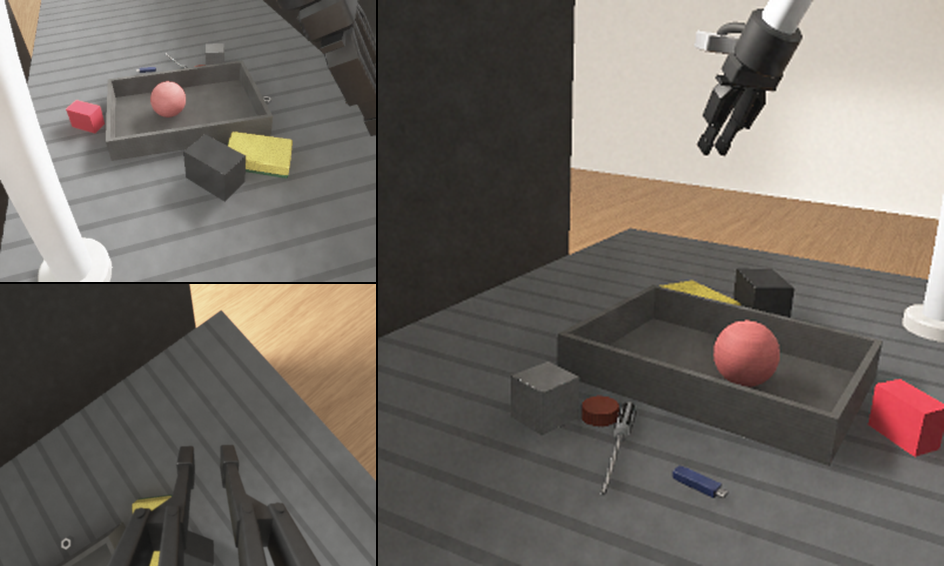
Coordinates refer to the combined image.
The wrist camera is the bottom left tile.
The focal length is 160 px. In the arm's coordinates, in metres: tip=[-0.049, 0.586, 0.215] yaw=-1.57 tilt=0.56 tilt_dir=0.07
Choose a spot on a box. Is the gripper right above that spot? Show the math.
Box: pixel (199, 555)
Spot straight below the gripper: (210, 446)
Gap right in the picture ≈ -0.022 m
Gap up in the picture ≈ -0.157 m
Picture right, in the arm's axes = (cos(yaw), sin(yaw)) = (cos(-1.57), sin(-1.57)) = (0.001, -1.000)
Picture up, in the arm's axes = (-sin(yaw), cos(yaw)) = (1.000, 0.001)
Move = gap right × picture right + gap up × picture up = -0.022 × (0.001, -1.000) + (-0.157) × (1.000, 0.001) = (-0.157, 0.022) m
Target = tip + move = (-0.049, 0.586) + (-0.157, 0.022) = (-0.206, 0.608) m
Distance to move = √((-0.157)² + 0.022²) = 0.159 m
Lined up (within 0.02 m)? 0.159 ≥ 0.02, so no
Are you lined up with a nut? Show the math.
Nut: pixel (65, 543)
Spot straight below the gripper: (210, 446)
Gap right in the picture ≈ -0.270 m
Gap up in the picture ≈ -0.165 m
Picture right, in the arm's axes = (cos(yaw), sin(yaw)) = (cos(-1.57), sin(-1.57)) = (0.001, -1.000)
Picture up, in the arm's axes = (-sin(yaw), cos(yaw)) = (1.000, 0.001)
Move = gap right × picture right + gap up × picture up = -0.270 × (0.001, -1.000) + (-0.165) × (1.000, 0.001) = (-0.165, 0.270) m
Target = tip + move = (-0.049, 0.586) + (-0.165, 0.270) = (-0.214, 0.856) m
Distance to move = √((-0.165)² + 0.270²) = 0.316 m
Lined up (within 0.02 m)? 0.316 ≥ 0.02, so no
